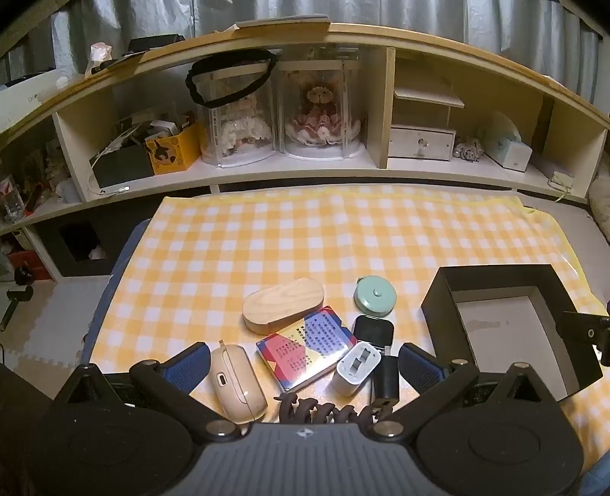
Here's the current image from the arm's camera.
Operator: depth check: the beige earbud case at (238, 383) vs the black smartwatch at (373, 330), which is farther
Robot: the black smartwatch
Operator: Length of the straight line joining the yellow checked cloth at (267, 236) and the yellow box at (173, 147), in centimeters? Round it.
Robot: about 34 centimeters
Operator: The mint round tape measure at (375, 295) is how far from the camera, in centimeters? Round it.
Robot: about 32 centimeters
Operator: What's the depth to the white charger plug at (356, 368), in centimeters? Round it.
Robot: about 24 centimeters
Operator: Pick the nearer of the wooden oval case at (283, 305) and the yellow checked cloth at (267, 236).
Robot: the wooden oval case
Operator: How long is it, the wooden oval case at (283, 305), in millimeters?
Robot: about 93 millimeters
